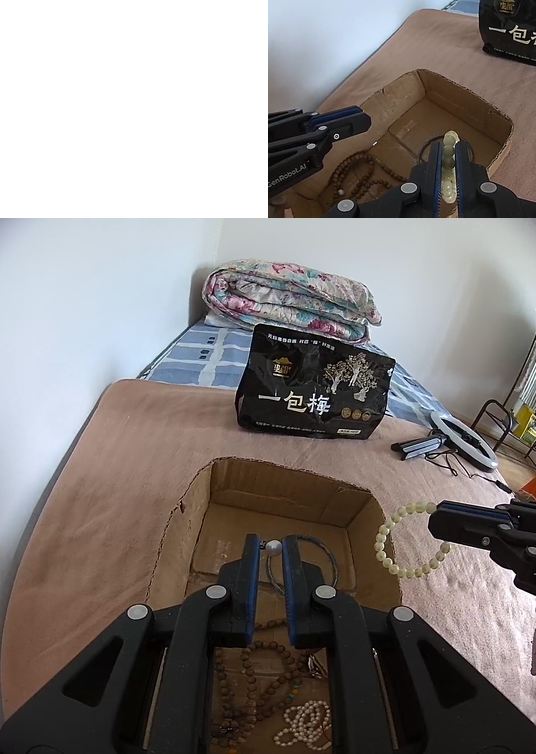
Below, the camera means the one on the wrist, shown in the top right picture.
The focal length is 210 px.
> Compare the depth of the point at (282, 19) and the point at (427, 181); which is closer to the camera?
the point at (427, 181)
> Identify the one closer to the camera: the point at (317, 141) or the point at (453, 44).
the point at (317, 141)
> Estimate the distance that separates the point at (317, 141) and the point at (371, 143). [m]
0.160m
> Need the camera-distance difference: the point at (287, 80) minus the point at (371, 143). [m]
0.067m
> depth of the point at (292, 51)
[m]
0.356m
